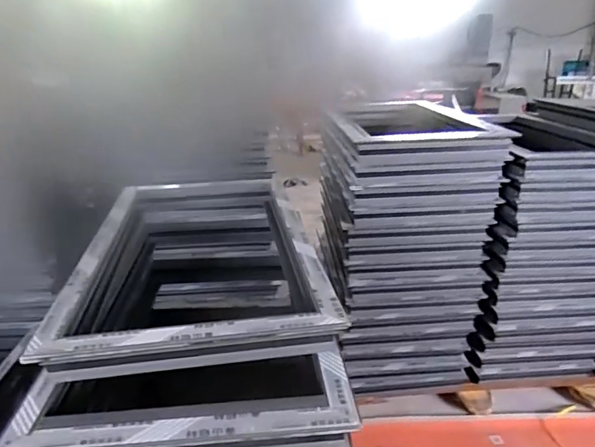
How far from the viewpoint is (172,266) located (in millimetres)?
1458

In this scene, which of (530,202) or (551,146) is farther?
(551,146)

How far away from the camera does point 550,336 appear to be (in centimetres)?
189.9

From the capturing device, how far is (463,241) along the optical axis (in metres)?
1.784

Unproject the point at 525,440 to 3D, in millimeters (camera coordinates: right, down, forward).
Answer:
(875, 832, 1797)

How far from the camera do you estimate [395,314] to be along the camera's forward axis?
1.959 metres

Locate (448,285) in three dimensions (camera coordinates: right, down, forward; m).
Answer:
(0.603, 0.248, 1.870)

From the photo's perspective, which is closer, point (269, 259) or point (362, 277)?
point (269, 259)

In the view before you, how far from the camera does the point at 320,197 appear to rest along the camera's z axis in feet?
6.685

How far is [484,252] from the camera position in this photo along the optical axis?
1767 millimetres

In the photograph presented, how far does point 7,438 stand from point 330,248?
4.738 feet

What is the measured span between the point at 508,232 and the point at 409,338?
602 mm

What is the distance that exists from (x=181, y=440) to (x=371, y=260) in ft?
4.414

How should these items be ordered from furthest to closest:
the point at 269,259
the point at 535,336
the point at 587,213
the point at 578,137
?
the point at 578,137
the point at 535,336
the point at 587,213
the point at 269,259

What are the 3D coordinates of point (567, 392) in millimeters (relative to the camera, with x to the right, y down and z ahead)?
(1177, 736, 2034)

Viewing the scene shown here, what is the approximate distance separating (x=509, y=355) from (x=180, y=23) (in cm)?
220.4

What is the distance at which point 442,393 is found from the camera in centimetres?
203.6

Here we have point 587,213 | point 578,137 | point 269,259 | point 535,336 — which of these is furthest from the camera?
point 578,137

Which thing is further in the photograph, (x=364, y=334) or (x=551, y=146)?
(x=551, y=146)

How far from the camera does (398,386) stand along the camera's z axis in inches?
80.46

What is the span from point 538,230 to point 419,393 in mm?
865

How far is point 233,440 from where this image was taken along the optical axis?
70.3cm

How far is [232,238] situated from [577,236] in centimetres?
126.6
